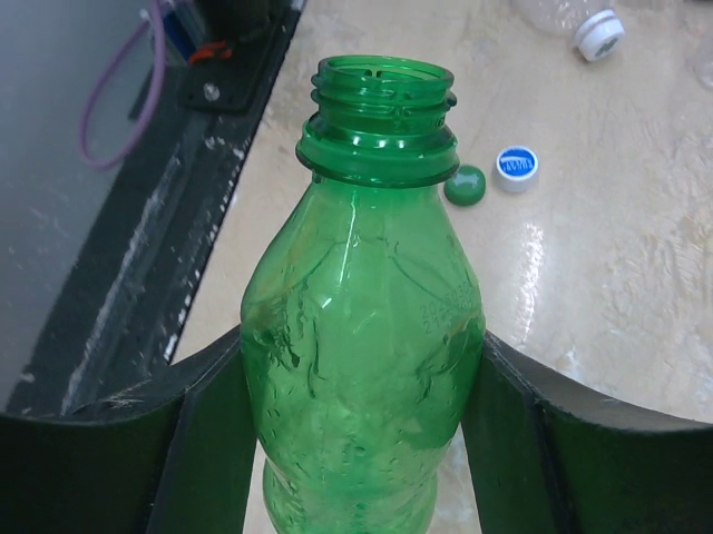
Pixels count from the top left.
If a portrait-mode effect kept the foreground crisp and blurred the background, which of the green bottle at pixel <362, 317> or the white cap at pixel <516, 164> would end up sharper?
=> the green bottle
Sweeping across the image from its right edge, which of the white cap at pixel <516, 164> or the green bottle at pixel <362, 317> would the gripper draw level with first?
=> the white cap
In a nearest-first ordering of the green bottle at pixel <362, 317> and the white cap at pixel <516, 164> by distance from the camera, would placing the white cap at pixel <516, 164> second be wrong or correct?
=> correct
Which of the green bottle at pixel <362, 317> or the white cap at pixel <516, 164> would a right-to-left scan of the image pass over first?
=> the white cap
